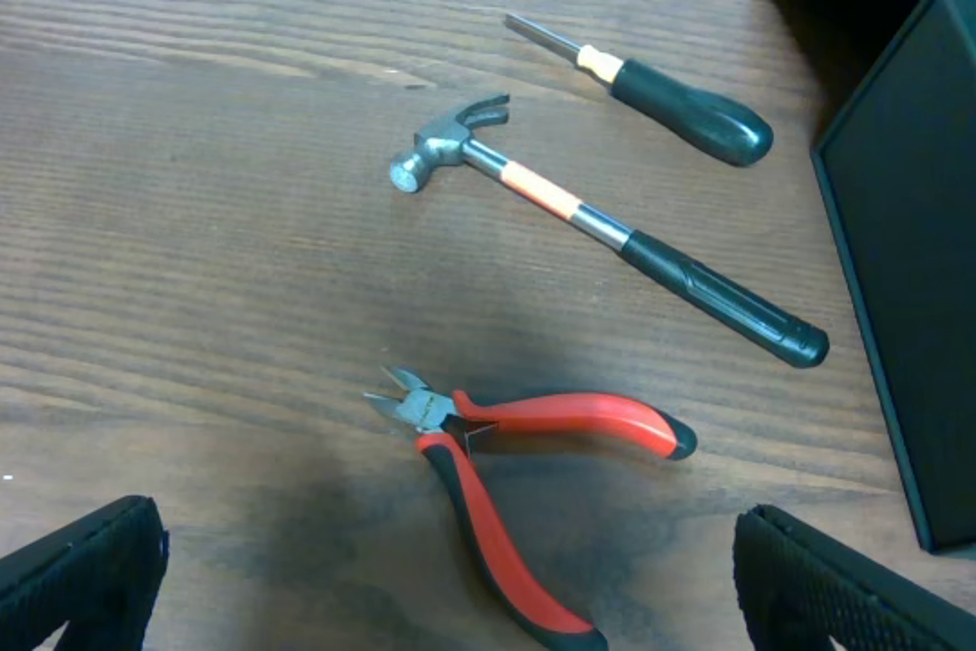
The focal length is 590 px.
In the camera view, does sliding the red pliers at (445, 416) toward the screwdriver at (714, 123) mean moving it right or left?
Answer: Right.
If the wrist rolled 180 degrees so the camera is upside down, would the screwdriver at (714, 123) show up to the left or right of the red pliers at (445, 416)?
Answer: Left.
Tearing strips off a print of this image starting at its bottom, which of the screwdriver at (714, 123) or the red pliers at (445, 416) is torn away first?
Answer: The red pliers.
